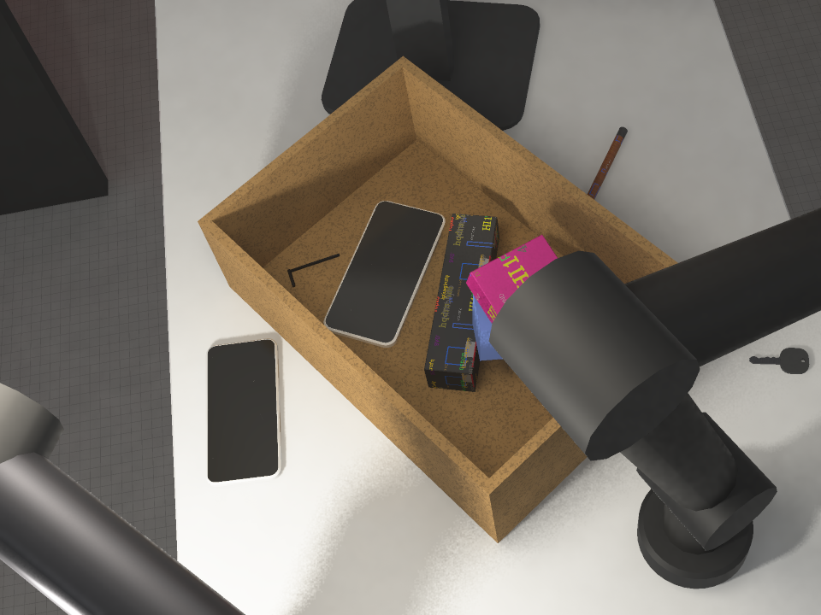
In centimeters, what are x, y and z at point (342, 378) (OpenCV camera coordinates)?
(-6.1, 6.4, 110.9)

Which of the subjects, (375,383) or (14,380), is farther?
(14,380)

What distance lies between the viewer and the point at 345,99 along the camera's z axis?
1.32m

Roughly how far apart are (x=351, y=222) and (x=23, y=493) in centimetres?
71.6

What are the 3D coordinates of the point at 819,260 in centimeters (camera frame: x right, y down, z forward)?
(22.6, -2.6, 68.1)

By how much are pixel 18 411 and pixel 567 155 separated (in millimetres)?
794

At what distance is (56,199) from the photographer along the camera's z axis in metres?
2.47

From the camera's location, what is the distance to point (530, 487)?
40.83 inches

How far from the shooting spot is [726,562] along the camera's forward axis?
3.301 feet

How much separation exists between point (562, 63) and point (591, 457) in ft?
2.62

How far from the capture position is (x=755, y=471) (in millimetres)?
917

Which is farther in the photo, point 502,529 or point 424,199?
point 424,199

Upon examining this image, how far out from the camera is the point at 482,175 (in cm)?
122.3

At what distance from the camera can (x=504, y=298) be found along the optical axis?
3.445ft

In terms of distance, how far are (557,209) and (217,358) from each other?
1.161ft

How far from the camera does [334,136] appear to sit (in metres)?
1.19

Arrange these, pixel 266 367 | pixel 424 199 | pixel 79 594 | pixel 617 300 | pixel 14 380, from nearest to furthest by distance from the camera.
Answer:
pixel 79 594
pixel 617 300
pixel 266 367
pixel 424 199
pixel 14 380
